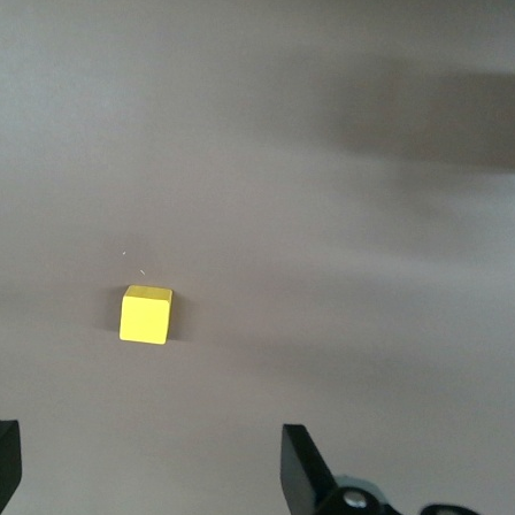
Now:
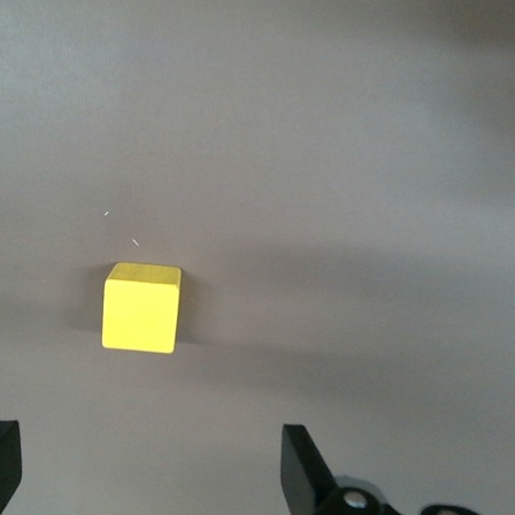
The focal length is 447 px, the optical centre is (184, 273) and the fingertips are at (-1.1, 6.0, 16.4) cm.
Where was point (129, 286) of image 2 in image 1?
[139, 300]
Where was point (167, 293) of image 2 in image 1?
[163, 306]
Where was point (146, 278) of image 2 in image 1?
[150, 296]
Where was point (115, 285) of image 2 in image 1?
[130, 299]
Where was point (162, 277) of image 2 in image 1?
[160, 295]
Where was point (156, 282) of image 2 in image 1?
[157, 298]
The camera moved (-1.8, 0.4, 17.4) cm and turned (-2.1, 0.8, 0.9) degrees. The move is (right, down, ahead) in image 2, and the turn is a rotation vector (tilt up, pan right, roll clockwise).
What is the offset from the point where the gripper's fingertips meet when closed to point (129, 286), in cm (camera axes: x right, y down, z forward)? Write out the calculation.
Match in image 1: (139, 300)
Lens distortion: small
Without the rotation = (139, 300) rotated by (2.1, -0.8, -0.9) degrees = (133, 284)
Shift in x = 133 - 129 = 4 px, too small to triangulate
Depth ≈ 29.3 cm
Right of the camera = (x - centre x) · depth / focal length = (129 - 184) · 29.3 / 447 = -3.6 cm
Down from the camera = (y - centre y) · depth / focal length = (286 - 273) · 29.3 / 447 = 0.9 cm
From the fingertips = (right, down, depth) - fingertips = (-3.6, 0.9, 29.3) - (-1.1, 6.0, 16.4) = (-2.5, -5.1, 12.9) cm
Between the fingers? no
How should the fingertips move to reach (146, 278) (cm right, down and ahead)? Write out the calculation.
Match in image 1: (150, 296)
Lens distortion: small
Without the rotation = (150, 296) rotated by (2.1, -0.8, -0.9) degrees = (144, 280)
Shift in x = 144 - 146 = -2 px, too small to triangulate
Depth ≈ 30.4 cm
Right of the camera = (x - centre x) · depth / focal length = (146 - 184) · 30.4 / 447 = -2.6 cm
Down from the camera = (y - centre y) · depth / focal length = (278 - 273) · 30.4 / 447 = 0.3 cm
From the fingertips = (right, down, depth) - fingertips = (-2.6, 0.3, 30.4) - (-1.1, 6.0, 16.4) = (-1.5, -5.7, 14.0) cm
Between the fingers? no
